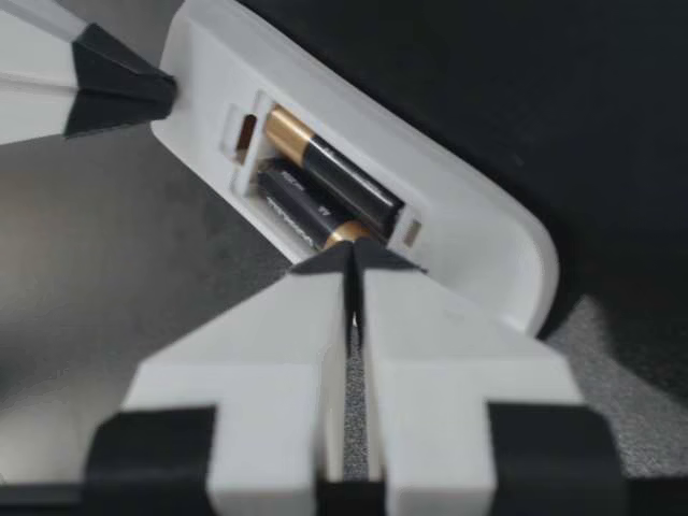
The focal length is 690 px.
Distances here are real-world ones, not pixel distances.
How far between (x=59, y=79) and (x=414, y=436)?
0.160 meters

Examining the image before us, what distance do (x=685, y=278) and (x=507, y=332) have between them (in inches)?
3.21

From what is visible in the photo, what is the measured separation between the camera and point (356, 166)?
166 millimetres

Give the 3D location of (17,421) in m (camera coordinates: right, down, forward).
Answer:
(-0.194, 0.092, 0.410)

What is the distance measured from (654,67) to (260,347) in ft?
0.352

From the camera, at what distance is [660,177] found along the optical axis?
13.9 cm

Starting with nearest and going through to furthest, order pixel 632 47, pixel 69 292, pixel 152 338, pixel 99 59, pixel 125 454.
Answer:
pixel 125 454, pixel 632 47, pixel 99 59, pixel 152 338, pixel 69 292

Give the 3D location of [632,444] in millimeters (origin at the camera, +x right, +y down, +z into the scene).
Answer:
(65, 39, 152)

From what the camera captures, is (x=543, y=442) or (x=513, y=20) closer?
(x=543, y=442)

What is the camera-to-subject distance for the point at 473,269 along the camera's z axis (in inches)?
5.90

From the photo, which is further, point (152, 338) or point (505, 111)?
point (152, 338)

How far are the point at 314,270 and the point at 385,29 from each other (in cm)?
10.2

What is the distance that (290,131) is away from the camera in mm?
179

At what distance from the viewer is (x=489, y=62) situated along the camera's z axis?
162 mm

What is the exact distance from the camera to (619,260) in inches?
5.82

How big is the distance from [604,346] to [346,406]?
0.085m

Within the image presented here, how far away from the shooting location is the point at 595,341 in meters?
0.154

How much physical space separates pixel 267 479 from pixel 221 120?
0.152 m

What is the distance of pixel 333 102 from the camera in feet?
0.571

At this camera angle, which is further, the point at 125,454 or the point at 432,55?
the point at 432,55

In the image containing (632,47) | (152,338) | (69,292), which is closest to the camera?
(632,47)

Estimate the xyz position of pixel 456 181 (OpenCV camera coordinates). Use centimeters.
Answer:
(2.6, -2.0, 15.5)

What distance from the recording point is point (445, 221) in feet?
0.485
